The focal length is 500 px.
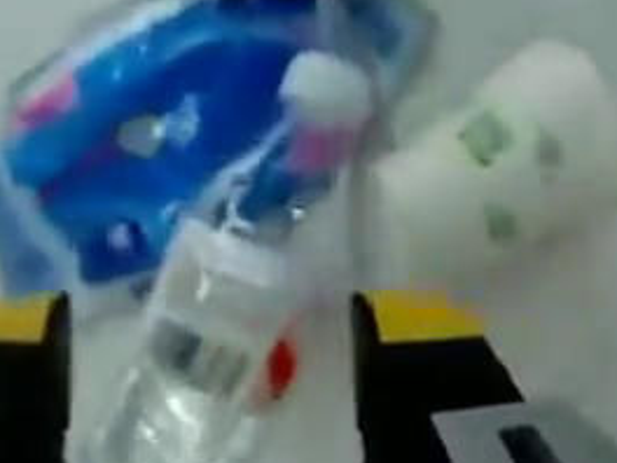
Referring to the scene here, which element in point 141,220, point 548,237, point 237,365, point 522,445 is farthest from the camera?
point 141,220

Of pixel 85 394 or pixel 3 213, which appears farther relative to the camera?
pixel 85 394

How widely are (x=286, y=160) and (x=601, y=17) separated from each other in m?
0.192

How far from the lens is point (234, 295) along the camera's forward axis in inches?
5.71

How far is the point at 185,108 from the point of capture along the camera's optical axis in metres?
0.176

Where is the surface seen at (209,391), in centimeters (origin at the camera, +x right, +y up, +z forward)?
(-2.6, -4.8, 13.8)

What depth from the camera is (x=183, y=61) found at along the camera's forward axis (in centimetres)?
16.7

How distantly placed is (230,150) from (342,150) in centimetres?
4.4

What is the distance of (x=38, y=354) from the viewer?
8.2cm

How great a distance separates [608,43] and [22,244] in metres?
0.295

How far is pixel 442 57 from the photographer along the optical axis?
0.710ft

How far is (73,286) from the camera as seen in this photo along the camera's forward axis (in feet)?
0.582

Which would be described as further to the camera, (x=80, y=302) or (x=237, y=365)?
(x=80, y=302)

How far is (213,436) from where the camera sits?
7.55 inches

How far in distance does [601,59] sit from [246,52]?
0.185 metres

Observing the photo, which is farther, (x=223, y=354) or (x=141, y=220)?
(x=141, y=220)

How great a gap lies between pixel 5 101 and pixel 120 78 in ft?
0.335

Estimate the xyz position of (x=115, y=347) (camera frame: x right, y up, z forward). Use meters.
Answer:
(-0.078, -0.052, 0.196)

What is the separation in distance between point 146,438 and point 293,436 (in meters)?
0.060

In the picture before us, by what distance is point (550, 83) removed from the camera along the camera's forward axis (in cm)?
15.2

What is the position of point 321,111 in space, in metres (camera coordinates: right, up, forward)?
(0.005, 0.039, 0.161)

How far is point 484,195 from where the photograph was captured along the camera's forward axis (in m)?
0.150

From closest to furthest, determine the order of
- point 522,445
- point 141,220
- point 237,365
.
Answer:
point 522,445 → point 237,365 → point 141,220
